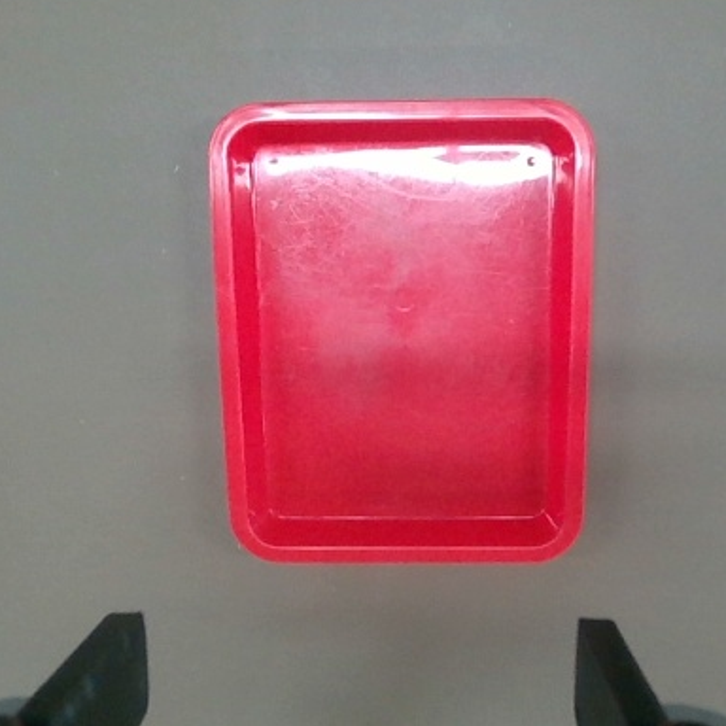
Query: What is the forward (approach-axis) distance from the jaw tips to the red tray at (x=405, y=242)? A rough figure will do.
Result: 0.39 m
Query: How do I reposition the tool tip sideways and up or down so it's aimed at the red tray at (x=405, y=242)? A rough figure will do.
Result: right by 0.01 m; up by 0.11 m
